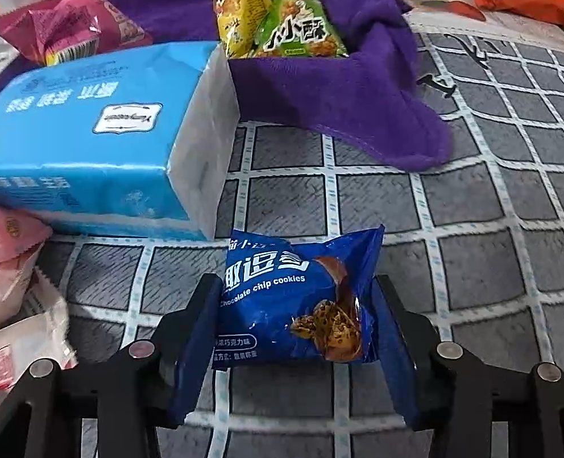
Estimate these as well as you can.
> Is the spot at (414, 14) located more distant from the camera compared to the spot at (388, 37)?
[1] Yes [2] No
[1]
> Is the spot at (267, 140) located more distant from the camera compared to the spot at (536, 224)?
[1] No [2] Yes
[2]
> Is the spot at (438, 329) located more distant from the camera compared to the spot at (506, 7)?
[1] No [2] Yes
[1]
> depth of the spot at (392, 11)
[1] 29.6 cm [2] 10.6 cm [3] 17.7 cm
[3]
